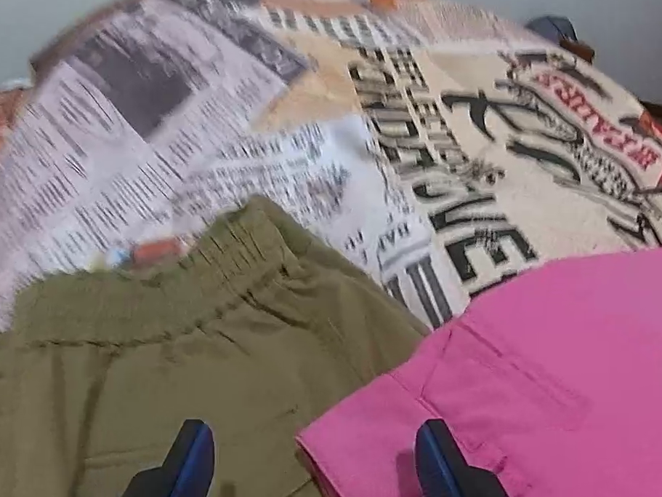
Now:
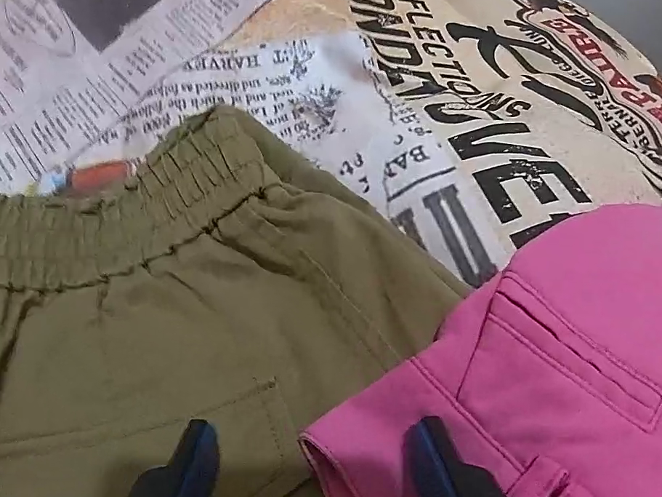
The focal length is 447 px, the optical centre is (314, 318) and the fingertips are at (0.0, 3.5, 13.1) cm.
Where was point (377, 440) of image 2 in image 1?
[360, 443]
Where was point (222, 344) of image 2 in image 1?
[257, 382]
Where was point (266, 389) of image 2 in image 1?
[288, 414]
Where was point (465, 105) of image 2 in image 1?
[447, 181]
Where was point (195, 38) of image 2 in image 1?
[226, 128]
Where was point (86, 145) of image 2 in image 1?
[142, 224]
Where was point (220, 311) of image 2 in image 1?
[255, 358]
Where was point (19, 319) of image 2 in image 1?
[103, 367]
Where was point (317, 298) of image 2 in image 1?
[326, 346]
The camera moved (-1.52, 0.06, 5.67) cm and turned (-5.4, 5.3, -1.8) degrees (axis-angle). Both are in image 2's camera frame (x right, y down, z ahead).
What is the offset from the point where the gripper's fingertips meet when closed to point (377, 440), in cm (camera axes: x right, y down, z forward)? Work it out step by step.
In image 1: (360, 443)
Lens distortion: small
Without the rotation = (360, 443) rotated by (5.4, -5.3, 1.8) degrees = (315, 399)
Disparity in x = 315 - 377 = -62 px
Pixels from centre = 315 - 314 = 1 px
Depth = (focal length · move right - pixels from centre · move ahead) / disparity = (447 · (-1.52) - 1 · 5.67) / (-62) = (-679.44 - 5.67) / (-62) = -685.11 / (-62) = 11.1 cm
Right of the camera = (x - centre x) · depth / focal length = (377 - 314) · 11.1 / 447 = 1.6 cm
Down from the camera = (y - centre y) · depth / focal length = (440 - 318) · 11.1 / 447 = 3.0 cm
From the fingertips = (right, down, depth) - fingertips = (1.6, 3.0, 11.1) - (0.0, 3.5, 13.1) = (1.6, -0.5, -2.0) cm
Between the fingers? yes
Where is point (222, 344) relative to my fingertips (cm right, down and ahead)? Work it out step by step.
In image 1: (257, 382)
Lens distortion: small
Without the rotation = (257, 382) rotated by (5.4, -5.3, 1.8) degrees = (214, 338)
Disparity in x = 214 - 222 = -8 px, too small to triangulate
Depth by eye ≈ 15.0 cm
Right of the camera = (x - centre x) · depth / focal length = (222 - 314) · 15.0 / 447 = -3.1 cm
Down from the camera = (y - centre y) · depth / focal length = (344 - 318) · 15.0 / 447 = 0.9 cm
From the fingertips = (right, down, depth) - fingertips = (-3.1, 0.9, 15.0) - (0.0, 3.5, 13.1) = (-3.1, -2.6, 1.9) cm
Between the fingers? no
